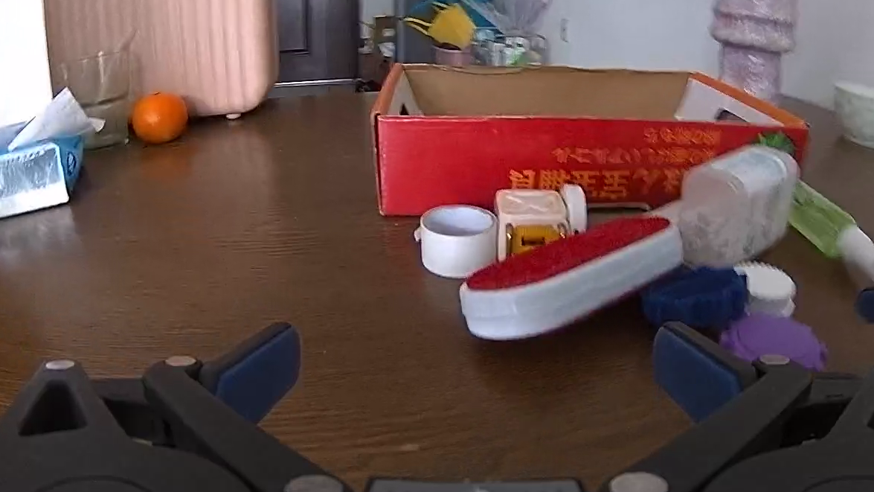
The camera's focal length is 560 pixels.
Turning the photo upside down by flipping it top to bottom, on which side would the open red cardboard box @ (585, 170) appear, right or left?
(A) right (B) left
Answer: (A)
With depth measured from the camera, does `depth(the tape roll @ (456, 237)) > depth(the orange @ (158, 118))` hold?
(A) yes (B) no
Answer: (B)
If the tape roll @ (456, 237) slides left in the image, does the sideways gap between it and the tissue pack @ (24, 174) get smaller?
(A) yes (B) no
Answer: (A)
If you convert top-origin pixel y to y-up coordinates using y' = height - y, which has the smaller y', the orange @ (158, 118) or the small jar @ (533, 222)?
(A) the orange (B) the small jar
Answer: (B)
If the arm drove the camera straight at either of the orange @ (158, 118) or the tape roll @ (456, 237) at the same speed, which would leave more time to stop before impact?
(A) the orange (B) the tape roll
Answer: (A)
